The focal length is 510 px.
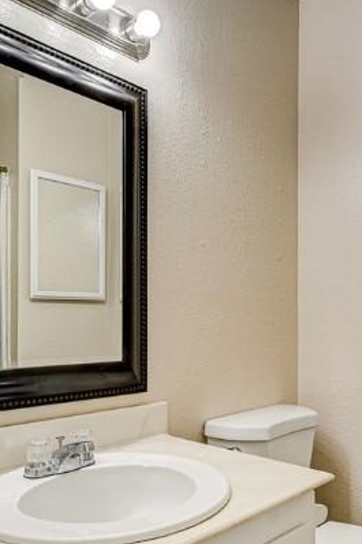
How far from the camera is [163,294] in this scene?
151cm

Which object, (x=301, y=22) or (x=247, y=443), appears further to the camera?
(x=301, y=22)

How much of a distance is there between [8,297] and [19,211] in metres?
0.20

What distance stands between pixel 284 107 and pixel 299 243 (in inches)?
21.2

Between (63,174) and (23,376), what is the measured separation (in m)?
0.51

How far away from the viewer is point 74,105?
135 centimetres

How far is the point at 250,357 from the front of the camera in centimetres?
178

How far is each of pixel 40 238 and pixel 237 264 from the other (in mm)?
729

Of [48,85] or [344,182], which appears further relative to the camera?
[344,182]

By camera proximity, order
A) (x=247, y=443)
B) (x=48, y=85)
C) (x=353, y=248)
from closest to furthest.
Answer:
1. (x=48, y=85)
2. (x=247, y=443)
3. (x=353, y=248)

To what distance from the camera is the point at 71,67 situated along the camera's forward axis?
1330 millimetres

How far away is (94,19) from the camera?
1.36 metres

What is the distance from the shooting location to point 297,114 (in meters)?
2.09

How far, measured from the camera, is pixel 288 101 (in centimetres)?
205

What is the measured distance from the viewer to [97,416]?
1285mm

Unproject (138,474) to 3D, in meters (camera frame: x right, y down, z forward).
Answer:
(-0.10, 0.47, 1.13)

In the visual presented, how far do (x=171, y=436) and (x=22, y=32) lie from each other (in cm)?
109

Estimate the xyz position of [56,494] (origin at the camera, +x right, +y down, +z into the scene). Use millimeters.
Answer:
(-257, 464, 1040)

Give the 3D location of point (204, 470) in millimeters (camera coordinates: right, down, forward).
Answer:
(51, 433, 1065)

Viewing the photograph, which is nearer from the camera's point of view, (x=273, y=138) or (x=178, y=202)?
(x=178, y=202)

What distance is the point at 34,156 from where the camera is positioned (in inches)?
49.9

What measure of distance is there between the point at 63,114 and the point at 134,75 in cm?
28

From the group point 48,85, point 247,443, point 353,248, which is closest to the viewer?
point 48,85
